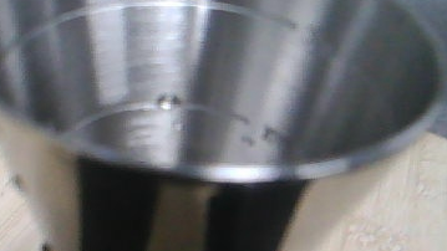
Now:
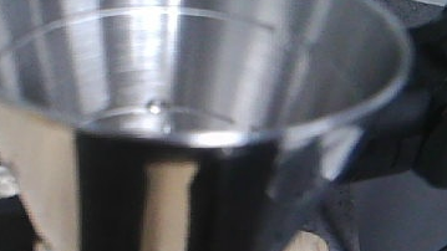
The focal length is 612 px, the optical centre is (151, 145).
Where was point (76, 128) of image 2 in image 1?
moved
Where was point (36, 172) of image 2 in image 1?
moved
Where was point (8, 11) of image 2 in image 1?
moved
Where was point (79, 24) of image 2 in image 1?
moved
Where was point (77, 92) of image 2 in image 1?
moved
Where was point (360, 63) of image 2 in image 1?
moved
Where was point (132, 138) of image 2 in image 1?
moved
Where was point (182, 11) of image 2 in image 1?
moved
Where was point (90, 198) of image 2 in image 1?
on the gripper
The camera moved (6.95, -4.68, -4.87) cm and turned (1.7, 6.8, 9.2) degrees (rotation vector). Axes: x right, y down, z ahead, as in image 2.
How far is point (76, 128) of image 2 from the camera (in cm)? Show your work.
Same point in image 1: it moved, so can't triangulate
Estimated depth ≈ 5.5 cm
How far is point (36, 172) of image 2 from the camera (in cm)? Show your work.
Same point in image 1: it moved, so can't triangulate
Estimated depth ≈ 6.3 cm
